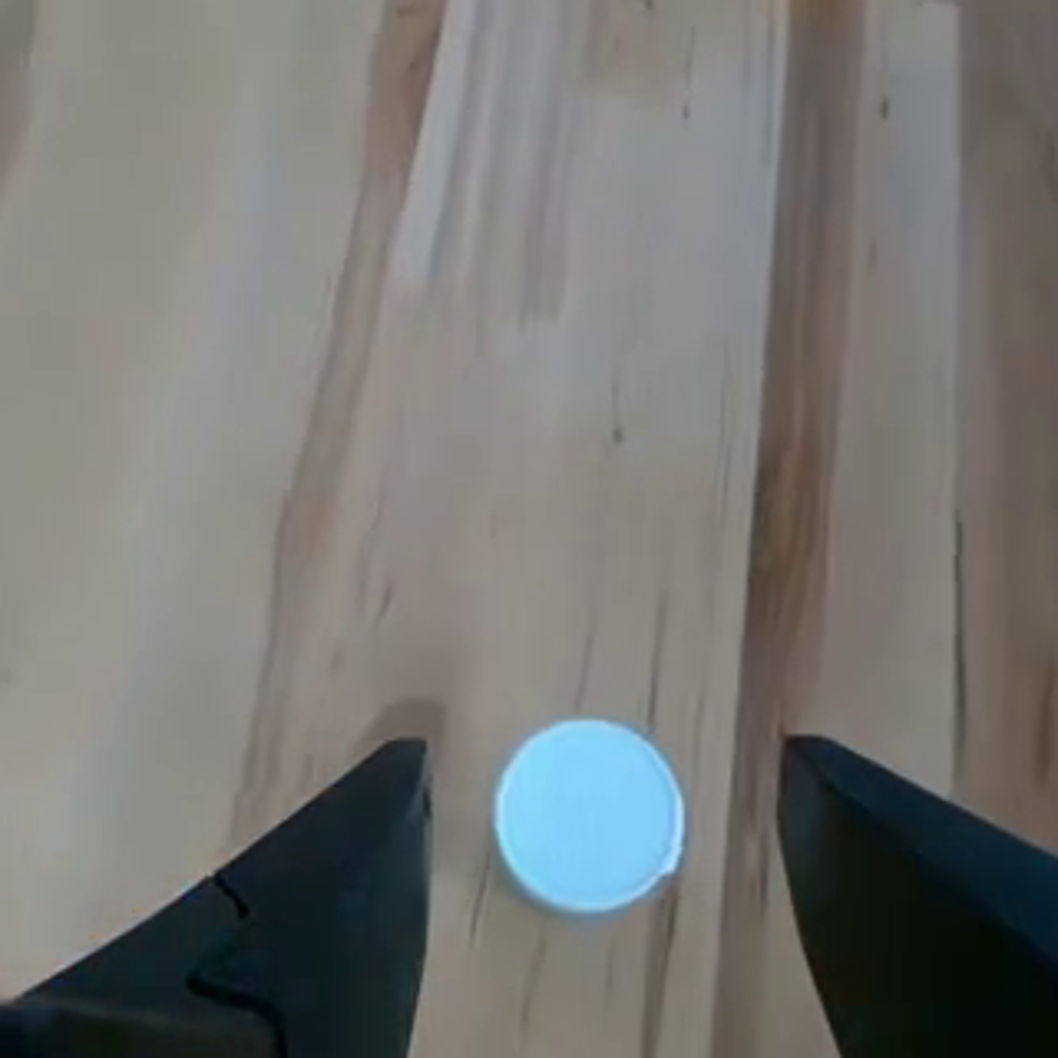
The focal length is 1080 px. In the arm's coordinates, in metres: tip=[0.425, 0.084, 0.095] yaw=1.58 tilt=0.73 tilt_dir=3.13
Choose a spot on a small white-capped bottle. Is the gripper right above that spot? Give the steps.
Small white-capped bottle: pixel (590, 814)
Where the gripper would land: (590, 840)
Gap right in the image ~ 0.000 m
Gap up in the image ~ 0.004 m
Image right, in the arm's axes = (cos(yaw), sin(yaw)) = (cos(1.58), sin(1.58)) = (-0.009, 1.000)
Image up, in the arm's axes = (-sin(yaw), cos(yaw)) = (-1.000, -0.009)
Move = gap right * image right + gap up * image up = 0.000 * (-0.009, 1.000) + 0.004 * (-1.000, -0.009) = (-0.004, 0.000) m
Target = tip + move = (0.425, 0.084) + (-0.004, 0.000) = (0.421, 0.084) m
Length of the move = sqrt((-0.004)**2 + 0.000**2) = 0.004 m
Lined up (within 0.02 m)? 0.004 < 0.02, so yes
